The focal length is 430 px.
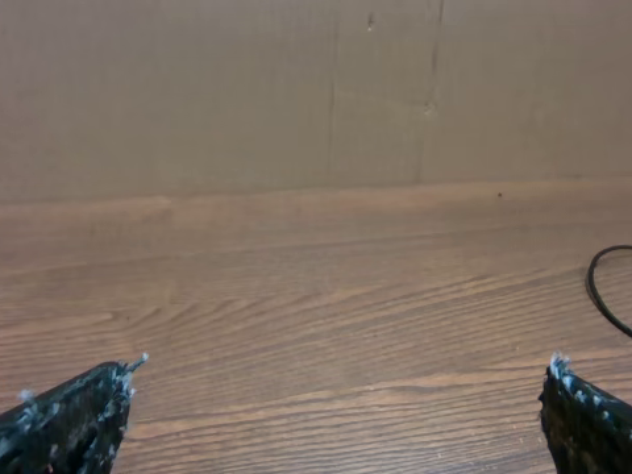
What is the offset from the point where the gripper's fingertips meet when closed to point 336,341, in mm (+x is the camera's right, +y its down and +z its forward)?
(12, 53, 261)

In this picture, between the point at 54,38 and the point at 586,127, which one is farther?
the point at 586,127

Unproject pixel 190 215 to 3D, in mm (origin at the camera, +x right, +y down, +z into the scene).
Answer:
(-158, -27, 550)

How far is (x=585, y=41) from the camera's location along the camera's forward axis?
2.018 feet

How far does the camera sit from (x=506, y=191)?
64.7 centimetres

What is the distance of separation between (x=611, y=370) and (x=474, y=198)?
1.110ft

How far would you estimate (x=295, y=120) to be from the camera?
59.1 cm

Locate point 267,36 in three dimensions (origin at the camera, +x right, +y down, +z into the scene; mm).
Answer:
(-59, -251, 537)

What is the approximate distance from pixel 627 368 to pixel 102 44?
0.626 meters

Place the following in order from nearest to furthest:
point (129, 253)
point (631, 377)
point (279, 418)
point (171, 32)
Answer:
point (279, 418), point (631, 377), point (129, 253), point (171, 32)

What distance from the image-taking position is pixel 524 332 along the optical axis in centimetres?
36.6

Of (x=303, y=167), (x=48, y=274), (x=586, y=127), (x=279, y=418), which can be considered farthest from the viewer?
(x=586, y=127)

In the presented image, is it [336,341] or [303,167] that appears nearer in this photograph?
[336,341]

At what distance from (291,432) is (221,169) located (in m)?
0.407

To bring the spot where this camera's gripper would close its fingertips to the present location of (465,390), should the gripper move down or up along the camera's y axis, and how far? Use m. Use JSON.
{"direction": "down", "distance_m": 0.080}

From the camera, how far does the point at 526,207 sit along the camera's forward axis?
1.966 feet

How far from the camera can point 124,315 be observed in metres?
0.382

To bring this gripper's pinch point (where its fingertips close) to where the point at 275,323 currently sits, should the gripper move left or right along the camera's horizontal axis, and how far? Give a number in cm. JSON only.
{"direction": "left", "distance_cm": 3.9}

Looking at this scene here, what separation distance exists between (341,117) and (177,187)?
0.815ft

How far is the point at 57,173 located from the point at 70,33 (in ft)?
0.563

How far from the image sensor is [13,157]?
547 mm

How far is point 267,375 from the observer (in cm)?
32.2

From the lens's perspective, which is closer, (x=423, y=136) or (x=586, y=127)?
(x=423, y=136)

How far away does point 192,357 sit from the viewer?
1.110ft

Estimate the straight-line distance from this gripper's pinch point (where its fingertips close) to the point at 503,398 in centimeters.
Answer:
26.2

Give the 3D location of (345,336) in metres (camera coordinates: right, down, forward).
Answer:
(0.026, 0.084, 0.361)
